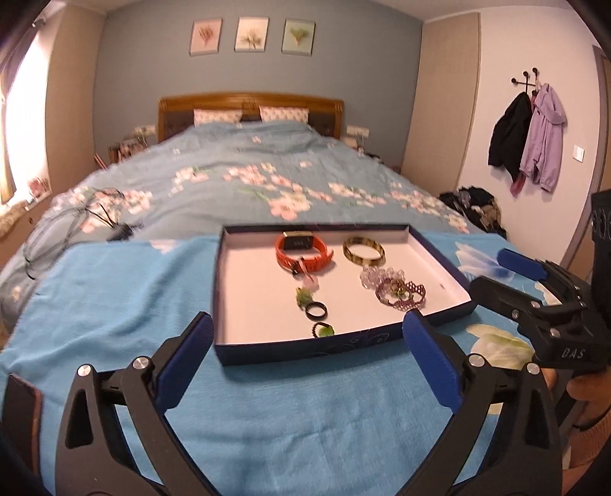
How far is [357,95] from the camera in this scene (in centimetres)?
202.2

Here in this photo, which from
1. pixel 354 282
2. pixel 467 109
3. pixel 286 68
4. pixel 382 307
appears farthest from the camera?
pixel 286 68

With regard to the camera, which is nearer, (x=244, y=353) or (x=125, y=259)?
(x=244, y=353)

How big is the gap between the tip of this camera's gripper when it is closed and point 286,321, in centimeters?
9.8

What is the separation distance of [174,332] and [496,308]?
0.818 ft

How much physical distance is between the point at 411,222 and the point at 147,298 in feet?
2.213

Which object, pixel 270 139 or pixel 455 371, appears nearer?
pixel 455 371

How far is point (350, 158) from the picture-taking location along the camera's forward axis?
1377mm

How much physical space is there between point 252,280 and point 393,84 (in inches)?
105.28

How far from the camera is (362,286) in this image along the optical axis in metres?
0.273

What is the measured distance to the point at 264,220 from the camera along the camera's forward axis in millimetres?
507

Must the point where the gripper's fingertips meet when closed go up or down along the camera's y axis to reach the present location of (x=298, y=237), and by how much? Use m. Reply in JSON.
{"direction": "up", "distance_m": 0.045}

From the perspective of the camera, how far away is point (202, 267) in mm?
264

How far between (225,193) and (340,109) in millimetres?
1973

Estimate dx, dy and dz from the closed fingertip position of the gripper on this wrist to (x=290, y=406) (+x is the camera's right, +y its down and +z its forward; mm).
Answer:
(-13, 85, 15)

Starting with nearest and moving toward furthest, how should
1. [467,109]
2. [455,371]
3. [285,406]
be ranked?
1. [455,371]
2. [285,406]
3. [467,109]

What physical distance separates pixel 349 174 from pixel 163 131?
186.1 cm

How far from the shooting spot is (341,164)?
124.8cm

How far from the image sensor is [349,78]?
190.4cm

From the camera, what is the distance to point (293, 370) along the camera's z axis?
0.173m

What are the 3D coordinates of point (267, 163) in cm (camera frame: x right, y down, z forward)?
(-17.6, -35.6, 95.8)

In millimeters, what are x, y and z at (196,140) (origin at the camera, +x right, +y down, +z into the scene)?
(-766, -719, 1367)

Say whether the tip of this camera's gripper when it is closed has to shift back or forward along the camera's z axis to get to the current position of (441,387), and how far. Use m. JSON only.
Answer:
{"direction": "back", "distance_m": 0.067}

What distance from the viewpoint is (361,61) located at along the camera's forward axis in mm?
1809

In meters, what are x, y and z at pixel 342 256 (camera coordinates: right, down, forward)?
(0.047, 0.014, 0.322)

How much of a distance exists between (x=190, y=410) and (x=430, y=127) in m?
2.636

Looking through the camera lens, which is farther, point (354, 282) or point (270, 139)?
point (270, 139)
